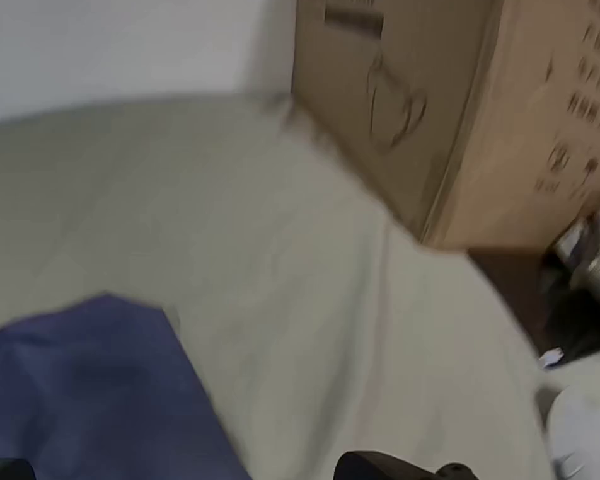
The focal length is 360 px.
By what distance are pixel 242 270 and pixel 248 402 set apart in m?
0.124

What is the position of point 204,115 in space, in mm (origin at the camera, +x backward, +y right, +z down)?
(-609, -159, -227)

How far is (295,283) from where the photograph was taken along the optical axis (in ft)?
0.991

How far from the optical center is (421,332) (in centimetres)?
28.7

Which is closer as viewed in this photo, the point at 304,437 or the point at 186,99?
the point at 304,437

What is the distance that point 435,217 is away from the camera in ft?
1.228

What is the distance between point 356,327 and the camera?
0.276 m

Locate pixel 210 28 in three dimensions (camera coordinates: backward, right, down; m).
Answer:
(-0.706, -0.163, -0.478)

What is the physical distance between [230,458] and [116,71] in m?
0.816

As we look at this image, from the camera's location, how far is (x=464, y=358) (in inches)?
10.80

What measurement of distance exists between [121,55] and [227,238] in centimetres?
62.3

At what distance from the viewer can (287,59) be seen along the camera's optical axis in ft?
2.622

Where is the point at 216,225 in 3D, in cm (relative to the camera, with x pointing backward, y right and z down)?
(-34.8, -8.2, -1.5)

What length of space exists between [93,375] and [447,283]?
32.6 centimetres

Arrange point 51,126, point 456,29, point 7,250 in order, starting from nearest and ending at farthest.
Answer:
point 7,250 → point 456,29 → point 51,126

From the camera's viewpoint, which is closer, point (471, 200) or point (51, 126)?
point (471, 200)

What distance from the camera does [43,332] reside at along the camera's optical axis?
20.4cm

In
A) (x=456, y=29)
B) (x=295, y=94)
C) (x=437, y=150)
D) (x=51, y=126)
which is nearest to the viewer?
(x=456, y=29)

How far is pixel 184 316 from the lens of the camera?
0.825 feet

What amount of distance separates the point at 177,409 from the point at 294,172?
1.131 feet

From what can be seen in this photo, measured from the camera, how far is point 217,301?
0.885 ft

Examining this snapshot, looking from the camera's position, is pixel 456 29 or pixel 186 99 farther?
pixel 186 99

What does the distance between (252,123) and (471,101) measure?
384mm
